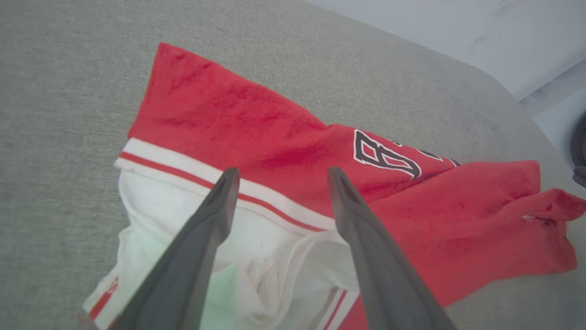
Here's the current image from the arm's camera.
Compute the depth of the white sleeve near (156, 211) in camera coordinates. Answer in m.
0.129 metres.
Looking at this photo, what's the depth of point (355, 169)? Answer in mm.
185 millimetres.
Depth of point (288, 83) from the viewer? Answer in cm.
22.0 centimetres.
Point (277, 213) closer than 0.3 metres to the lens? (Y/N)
Y.
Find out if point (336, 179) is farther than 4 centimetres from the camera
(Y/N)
Y.
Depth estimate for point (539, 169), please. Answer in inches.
11.0 inches.
